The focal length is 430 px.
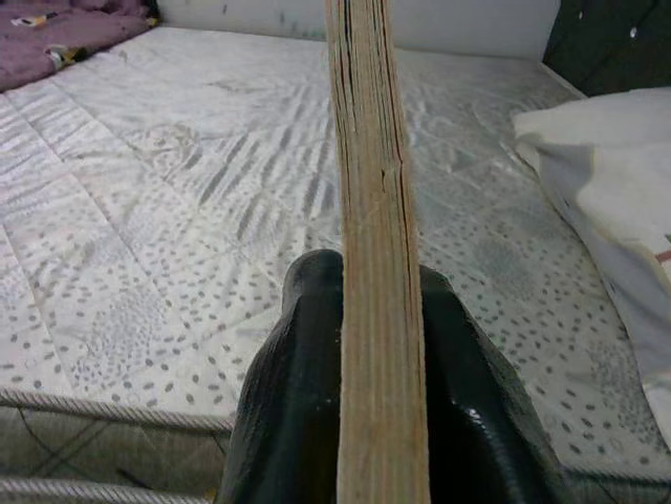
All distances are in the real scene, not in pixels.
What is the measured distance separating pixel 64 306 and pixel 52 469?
0.146 metres

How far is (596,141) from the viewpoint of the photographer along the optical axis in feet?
1.829

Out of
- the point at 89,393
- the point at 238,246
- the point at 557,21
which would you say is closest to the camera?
the point at 89,393

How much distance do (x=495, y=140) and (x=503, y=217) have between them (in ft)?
0.967

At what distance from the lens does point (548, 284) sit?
496 millimetres

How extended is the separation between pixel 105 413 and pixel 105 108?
2.243 feet

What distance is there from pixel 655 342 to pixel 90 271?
562mm

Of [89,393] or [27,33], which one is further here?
[27,33]

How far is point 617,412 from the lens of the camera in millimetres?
363

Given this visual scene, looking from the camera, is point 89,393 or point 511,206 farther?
point 511,206

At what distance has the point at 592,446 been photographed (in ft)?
1.102

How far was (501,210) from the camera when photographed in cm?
62.4

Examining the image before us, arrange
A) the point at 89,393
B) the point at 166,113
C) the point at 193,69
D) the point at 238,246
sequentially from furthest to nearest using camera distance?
the point at 193,69 > the point at 166,113 > the point at 238,246 > the point at 89,393

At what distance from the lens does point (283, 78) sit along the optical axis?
1.043 metres

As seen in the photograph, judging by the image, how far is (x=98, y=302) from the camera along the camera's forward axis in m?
0.416

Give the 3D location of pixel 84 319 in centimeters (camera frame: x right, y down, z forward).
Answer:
(-23.6, 6.6, 39.8)

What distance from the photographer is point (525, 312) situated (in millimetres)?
452

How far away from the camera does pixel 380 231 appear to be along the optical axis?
66mm

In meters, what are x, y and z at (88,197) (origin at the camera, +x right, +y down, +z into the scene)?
(-0.330, -0.069, 0.566)

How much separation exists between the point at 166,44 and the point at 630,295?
1298 mm

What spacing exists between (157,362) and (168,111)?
1.993ft

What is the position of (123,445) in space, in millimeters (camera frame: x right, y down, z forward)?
(-165, 152, 329)

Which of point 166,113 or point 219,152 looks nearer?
point 219,152
